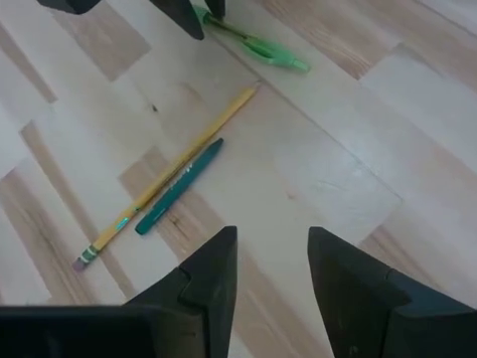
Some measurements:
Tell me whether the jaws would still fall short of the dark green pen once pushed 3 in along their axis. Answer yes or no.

Yes

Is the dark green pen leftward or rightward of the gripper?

Left

